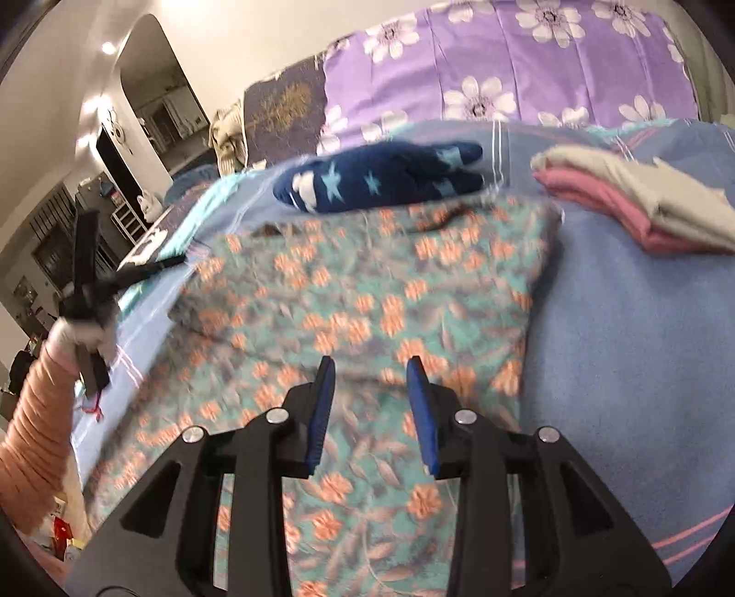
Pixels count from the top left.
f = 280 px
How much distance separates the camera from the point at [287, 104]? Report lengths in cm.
102.0 cm.

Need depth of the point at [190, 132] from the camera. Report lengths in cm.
298.8 cm.

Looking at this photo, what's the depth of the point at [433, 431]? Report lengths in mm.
74 mm.

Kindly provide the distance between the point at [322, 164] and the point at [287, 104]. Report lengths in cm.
91.4 cm.

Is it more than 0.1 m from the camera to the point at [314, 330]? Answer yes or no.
Yes.

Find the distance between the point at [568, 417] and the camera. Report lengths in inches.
4.3 in.

